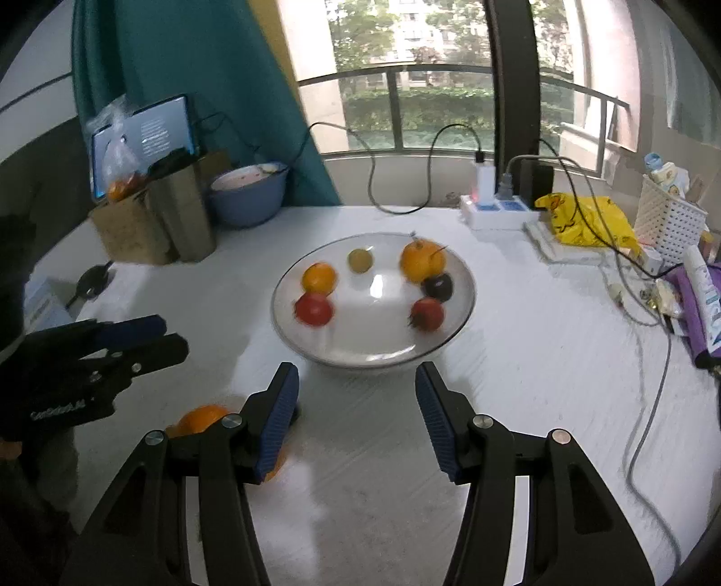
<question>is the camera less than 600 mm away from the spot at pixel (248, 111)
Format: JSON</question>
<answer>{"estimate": true}</answer>
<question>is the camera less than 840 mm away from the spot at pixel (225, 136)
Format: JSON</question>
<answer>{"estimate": true}</answer>
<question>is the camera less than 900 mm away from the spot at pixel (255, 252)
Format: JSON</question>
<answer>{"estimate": true}</answer>
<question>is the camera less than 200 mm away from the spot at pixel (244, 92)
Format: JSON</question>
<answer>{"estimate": false}</answer>
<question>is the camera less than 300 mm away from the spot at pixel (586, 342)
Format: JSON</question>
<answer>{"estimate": true}</answer>
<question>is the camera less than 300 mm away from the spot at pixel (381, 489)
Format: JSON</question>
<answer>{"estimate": true}</answer>
